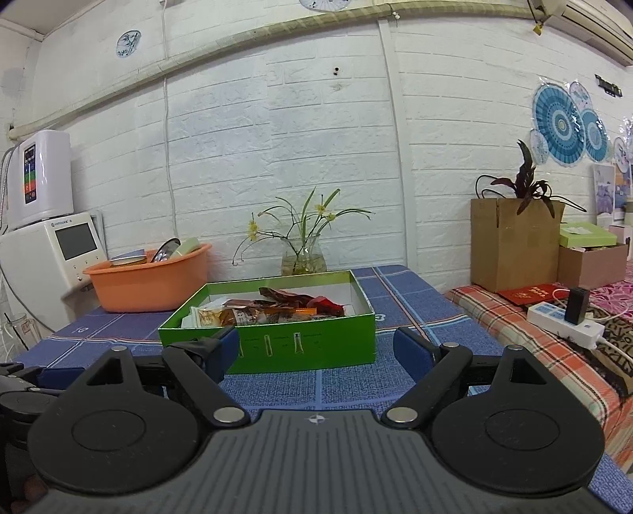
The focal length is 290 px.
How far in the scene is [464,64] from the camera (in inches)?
27.55

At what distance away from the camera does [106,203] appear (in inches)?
31.02

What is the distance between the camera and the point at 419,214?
80.3 centimetres

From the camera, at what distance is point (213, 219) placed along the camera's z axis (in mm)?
806

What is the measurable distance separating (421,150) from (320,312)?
0.59 metres

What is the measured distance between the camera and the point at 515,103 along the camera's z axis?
719 mm

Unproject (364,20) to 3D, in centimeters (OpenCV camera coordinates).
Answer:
(13.8, -70.8, 66.2)

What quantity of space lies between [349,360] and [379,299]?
0.24m

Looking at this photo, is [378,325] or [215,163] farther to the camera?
[215,163]

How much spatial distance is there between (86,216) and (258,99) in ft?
2.20

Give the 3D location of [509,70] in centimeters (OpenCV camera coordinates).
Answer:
(64.8, -63.8, 69.3)

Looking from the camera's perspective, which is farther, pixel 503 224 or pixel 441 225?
pixel 441 225

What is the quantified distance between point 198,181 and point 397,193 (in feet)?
1.87

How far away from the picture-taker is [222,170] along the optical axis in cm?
77.8

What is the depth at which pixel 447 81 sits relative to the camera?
0.72m

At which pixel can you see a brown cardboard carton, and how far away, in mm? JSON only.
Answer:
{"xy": [514, 243], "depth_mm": 659}

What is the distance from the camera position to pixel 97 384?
0.06 meters

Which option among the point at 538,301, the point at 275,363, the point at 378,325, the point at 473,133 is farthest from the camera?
the point at 473,133
